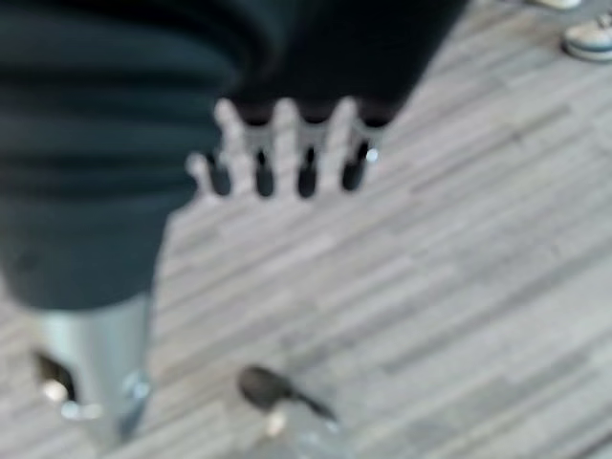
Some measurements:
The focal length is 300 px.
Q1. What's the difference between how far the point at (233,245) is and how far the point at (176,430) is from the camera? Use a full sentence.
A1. Measured from the camera, the point at (233,245) sits behind the point at (176,430) by 13.3 centimeters.

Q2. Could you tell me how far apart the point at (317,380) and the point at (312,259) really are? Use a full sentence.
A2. The distance of the point at (317,380) from the point at (312,259) is about 24.4 centimeters.

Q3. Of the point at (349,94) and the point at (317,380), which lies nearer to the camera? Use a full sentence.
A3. Looking at the point at (349,94) and the point at (317,380), the camera sits closer to the point at (349,94).

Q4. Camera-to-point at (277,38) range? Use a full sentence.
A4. As far as I can tell, the point at (277,38) is 6.9 centimeters from the camera.

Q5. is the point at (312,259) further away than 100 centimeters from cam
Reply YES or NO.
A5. NO.

